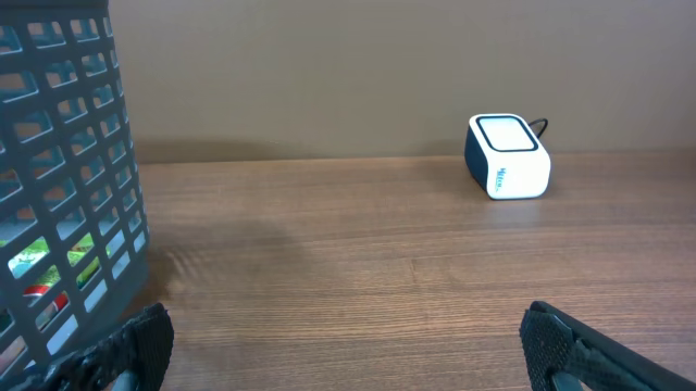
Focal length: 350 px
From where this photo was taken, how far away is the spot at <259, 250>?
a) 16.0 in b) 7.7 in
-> a
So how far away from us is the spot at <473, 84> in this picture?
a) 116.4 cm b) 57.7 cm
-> b
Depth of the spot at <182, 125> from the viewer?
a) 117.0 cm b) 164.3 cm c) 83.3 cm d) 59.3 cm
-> d
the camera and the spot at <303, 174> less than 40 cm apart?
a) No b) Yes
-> a
